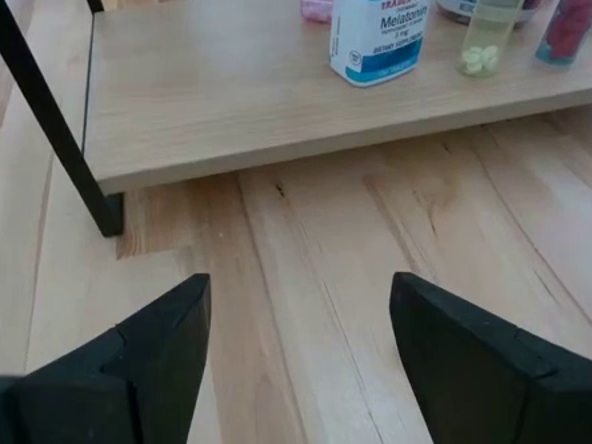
the spot at pixel <368, 90> rearward offset from the spot at pixel <320, 419>: 76 mm
depth reading for the spot at pixel <163, 110>: 254 mm
the spot at pixel <74, 230> camera distance: 254 mm
estimated depth of the spot at pixel <455, 428>: 79 mm
measured depth of the spot at pixel <468, 159>: 294 mm
